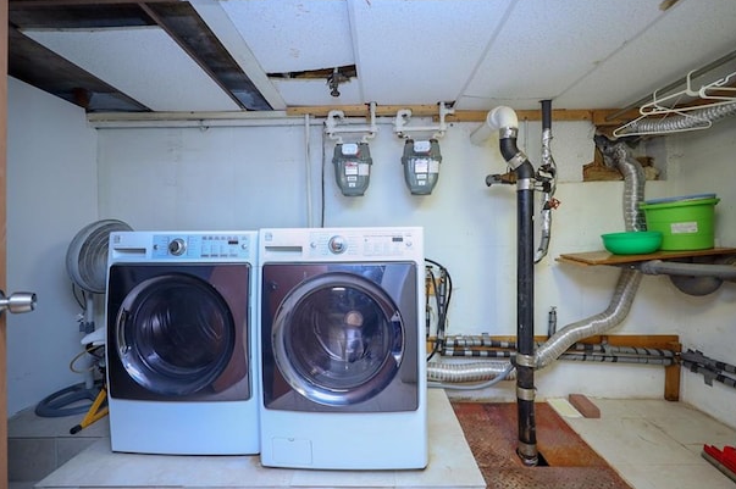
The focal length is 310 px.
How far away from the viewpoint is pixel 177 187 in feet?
7.45

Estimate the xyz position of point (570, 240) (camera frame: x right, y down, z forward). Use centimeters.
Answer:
(144, -3, 216)

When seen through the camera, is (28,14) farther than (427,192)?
No

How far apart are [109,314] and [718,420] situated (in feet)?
11.1

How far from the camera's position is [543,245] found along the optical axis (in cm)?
203

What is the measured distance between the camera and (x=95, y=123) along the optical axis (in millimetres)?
2213

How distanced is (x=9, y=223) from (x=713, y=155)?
13.6 ft

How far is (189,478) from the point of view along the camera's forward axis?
1.33m

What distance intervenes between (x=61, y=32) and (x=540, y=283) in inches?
115

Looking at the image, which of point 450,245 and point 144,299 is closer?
point 144,299

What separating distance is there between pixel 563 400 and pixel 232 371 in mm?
2159

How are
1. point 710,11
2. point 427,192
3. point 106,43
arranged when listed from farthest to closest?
point 427,192 > point 106,43 > point 710,11

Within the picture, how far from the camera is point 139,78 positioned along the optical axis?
1.70 metres

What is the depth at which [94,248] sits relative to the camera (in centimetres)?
170

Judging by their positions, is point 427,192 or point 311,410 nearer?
point 311,410

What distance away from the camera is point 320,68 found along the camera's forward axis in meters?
1.64

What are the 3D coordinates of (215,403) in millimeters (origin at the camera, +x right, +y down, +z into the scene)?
(-683, 710, 1400)

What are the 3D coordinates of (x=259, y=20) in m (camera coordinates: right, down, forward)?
(-0.44, -0.91, 1.24)

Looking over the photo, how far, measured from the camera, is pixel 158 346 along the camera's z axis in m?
1.47

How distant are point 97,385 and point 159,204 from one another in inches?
49.1

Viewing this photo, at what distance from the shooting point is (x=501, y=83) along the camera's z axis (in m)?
1.75

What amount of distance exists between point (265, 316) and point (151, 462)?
869 mm

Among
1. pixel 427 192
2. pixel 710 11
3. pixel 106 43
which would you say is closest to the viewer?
pixel 710 11
